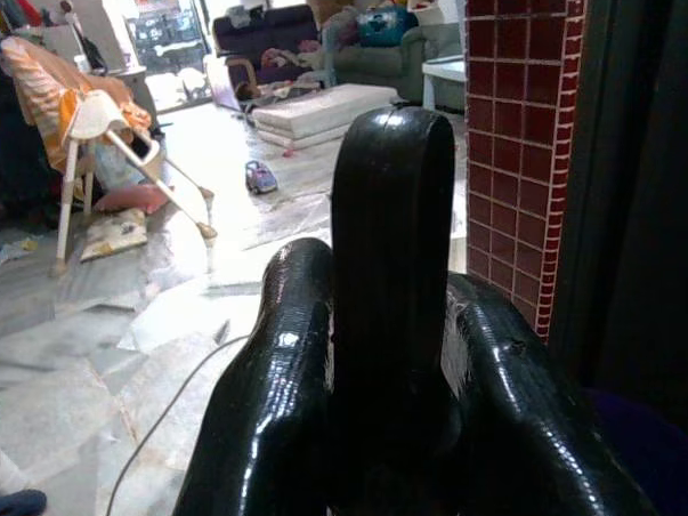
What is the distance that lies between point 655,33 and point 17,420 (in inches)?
59.85

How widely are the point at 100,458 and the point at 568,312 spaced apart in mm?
1031

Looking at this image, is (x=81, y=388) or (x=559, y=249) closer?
(x=559, y=249)

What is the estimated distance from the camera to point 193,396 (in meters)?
1.17

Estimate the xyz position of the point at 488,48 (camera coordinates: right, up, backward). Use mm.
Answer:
(187, 271, -596)

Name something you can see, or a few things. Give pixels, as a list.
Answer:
- dustpan handle (391, 247)

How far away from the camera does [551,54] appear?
1.722ft

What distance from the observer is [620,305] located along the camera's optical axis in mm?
726

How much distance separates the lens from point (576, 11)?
0.49 meters

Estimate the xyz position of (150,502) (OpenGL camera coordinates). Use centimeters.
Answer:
(-39.7, -50.0, -95.0)

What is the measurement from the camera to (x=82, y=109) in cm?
166.6

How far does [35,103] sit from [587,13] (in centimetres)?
179.1

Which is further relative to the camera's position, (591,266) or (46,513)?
(46,513)

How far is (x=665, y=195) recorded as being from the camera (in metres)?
0.63

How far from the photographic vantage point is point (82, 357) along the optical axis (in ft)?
4.50

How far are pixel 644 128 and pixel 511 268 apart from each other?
257mm

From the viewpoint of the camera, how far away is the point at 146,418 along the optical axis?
1.14m

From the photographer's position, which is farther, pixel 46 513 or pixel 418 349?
pixel 46 513
